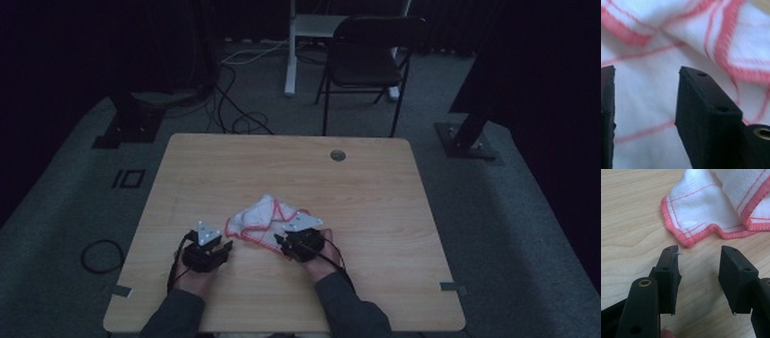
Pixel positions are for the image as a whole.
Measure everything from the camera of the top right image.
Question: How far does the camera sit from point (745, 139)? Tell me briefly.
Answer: 3.0 inches.

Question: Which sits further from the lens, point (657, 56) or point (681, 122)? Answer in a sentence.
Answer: The farther one is point (657, 56).

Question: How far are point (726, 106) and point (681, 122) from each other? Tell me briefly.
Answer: 1.0 inches or so.

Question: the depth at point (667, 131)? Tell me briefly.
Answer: 6.0 inches from the camera.

